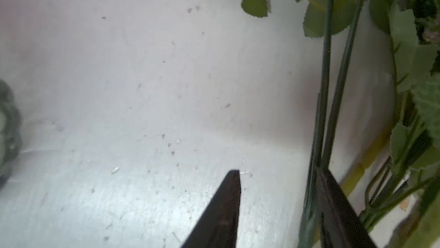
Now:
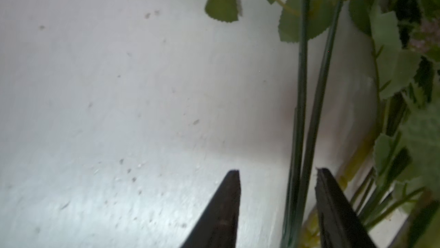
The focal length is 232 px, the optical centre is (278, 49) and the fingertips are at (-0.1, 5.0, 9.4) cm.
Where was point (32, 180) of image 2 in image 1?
[90, 147]
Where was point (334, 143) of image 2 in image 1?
[352, 132]
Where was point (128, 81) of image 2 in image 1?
[171, 66]
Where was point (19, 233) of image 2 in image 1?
[78, 192]
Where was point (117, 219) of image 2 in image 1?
[158, 186]
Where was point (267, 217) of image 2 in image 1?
[288, 197]
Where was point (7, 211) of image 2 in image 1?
[69, 172]
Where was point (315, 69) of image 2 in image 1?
[336, 63]
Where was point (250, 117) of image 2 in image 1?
[275, 104]
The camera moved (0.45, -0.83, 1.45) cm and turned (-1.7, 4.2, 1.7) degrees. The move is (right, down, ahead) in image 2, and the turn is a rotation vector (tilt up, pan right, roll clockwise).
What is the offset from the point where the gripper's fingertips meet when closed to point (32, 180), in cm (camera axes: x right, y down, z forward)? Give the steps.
Match in image 1: (90, 147)
Lens distortion: small
Without the rotation = (90, 147) rotated by (1.7, -4.2, -1.7) degrees = (66, 151)
Parallax in x = 66 - 32 = 34 px
Pixels from centre = 66 - 278 = -212 px
Depth = (focal length * move right - pixels from centre * move ahead) / parallax = (232 * 0.45 - (-212) * 1.45) / 34 = (104.4 - (-307.4)) / 34 = 411.8 / 34 = 12.1 cm
Right of the camera ≈ -12.9 cm
Down from the camera ≈ 6.4 cm
From the fingertips = (right, down, depth) - fingertips = (-12.9, 6.4, 12.1) - (-0.1, 5.0, 9.4) = (-12.8, 1.4, 2.7) cm
Would closing now pinch that exact spot? no
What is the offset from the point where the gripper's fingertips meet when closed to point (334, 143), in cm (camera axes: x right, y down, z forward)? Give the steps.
Match in image 1: (352, 132)
Lens distortion: small
Without the rotation = (352, 132) rotated by (1.7, -4.2, -1.7) degrees = (335, 121)
Parallax in y = 121 - 143 = -22 px
Pixels from centre = 121 - 49 = 72 px
Depth = (focal length * move down - pixels from centre * move ahead) / parallax = (232 * (-0.83) - 72 * 1.45) / (-22) = (-192.56 - 104.4) / (-22) = -296.96 / (-22) = 13.5 cm
Right of the camera ≈ 3.2 cm
Down from the camera ≈ 5.1 cm
From the fingertips = (right, down, depth) - fingertips = (3.2, 5.1, 13.5) - (-0.1, 5.0, 9.4) = (3.3, 0.1, 4.1) cm
Would closing now pinch that exact spot? no
